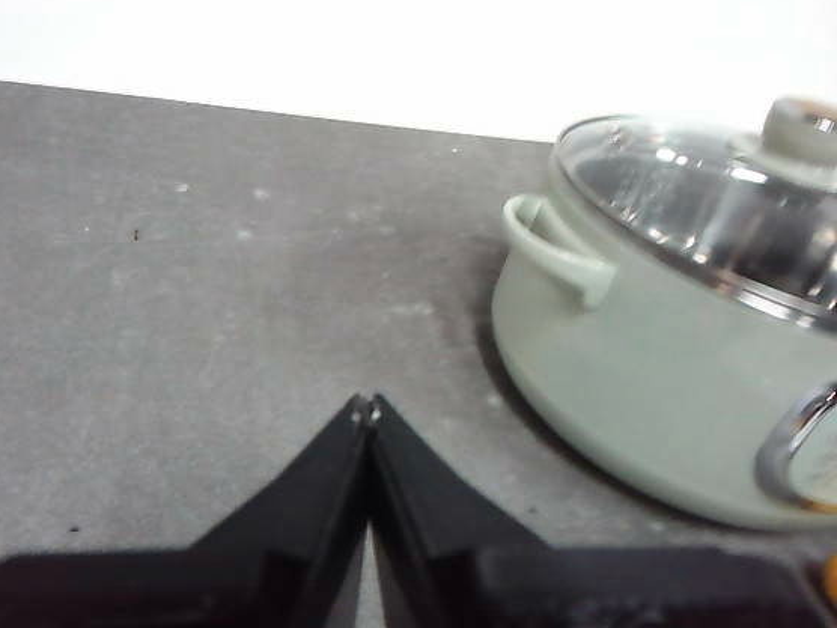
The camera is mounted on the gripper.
[request] Check the distance from my fingertips to the pot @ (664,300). No need to be exact.
[reply] The fingertips are 9 inches from the pot.
